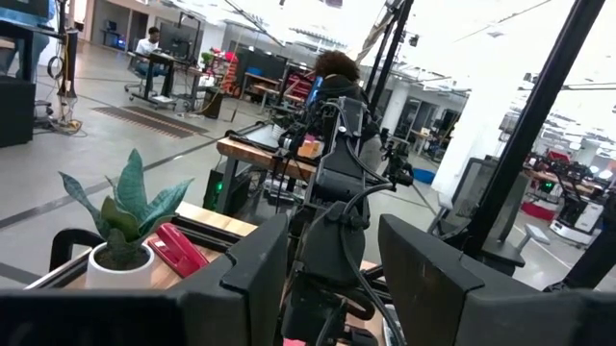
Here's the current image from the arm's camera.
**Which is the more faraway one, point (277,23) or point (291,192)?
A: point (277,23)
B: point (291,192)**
A: point (277,23)

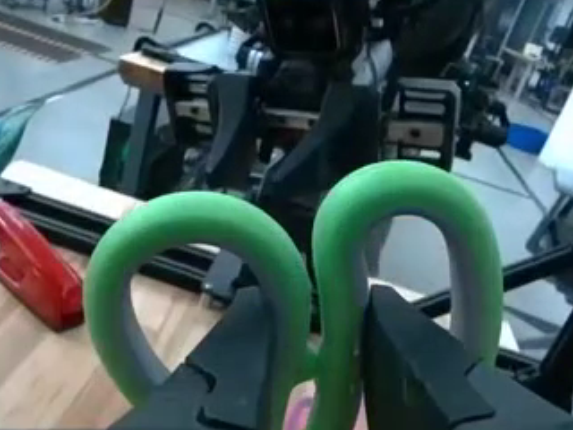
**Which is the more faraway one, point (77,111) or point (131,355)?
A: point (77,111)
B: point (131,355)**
A: point (77,111)

